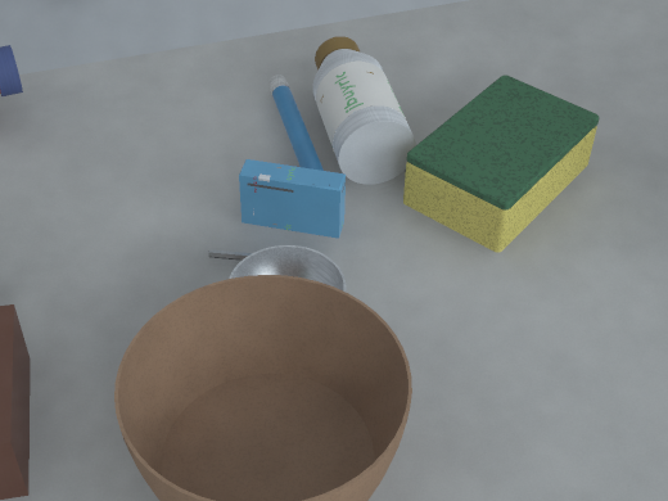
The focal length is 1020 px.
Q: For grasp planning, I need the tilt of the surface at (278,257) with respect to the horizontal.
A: 69°
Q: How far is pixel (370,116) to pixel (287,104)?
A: 83 millimeters
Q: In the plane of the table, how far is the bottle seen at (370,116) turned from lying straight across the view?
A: 77°
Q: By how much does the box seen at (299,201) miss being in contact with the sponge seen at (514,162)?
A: 38 millimeters
